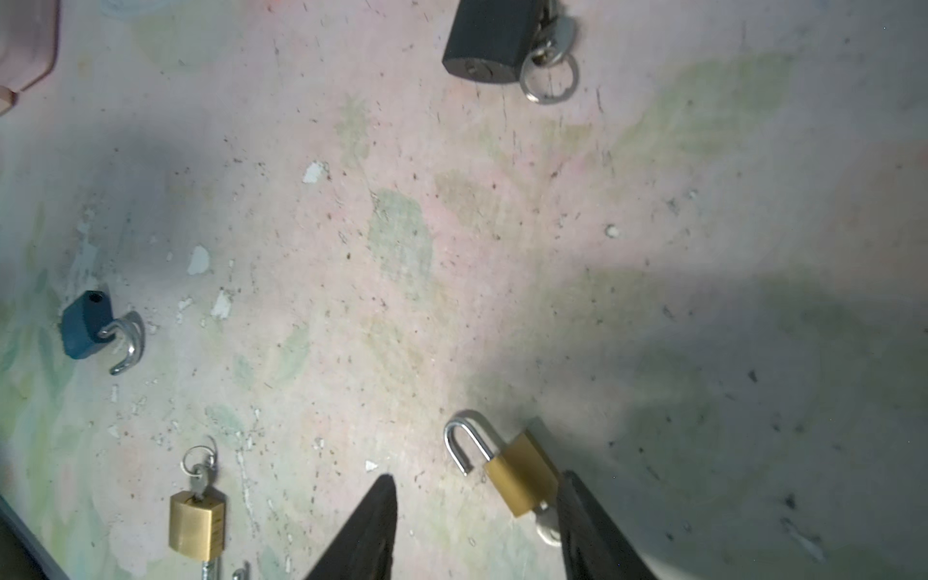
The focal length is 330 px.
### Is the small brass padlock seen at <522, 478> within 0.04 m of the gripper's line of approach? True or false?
True

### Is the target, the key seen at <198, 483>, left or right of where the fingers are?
Left

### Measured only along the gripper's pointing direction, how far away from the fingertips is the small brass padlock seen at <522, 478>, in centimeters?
1.4 cm

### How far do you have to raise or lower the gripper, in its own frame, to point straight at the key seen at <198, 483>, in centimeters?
Down: 8.7 cm

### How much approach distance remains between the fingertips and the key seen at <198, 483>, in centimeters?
6.7 cm

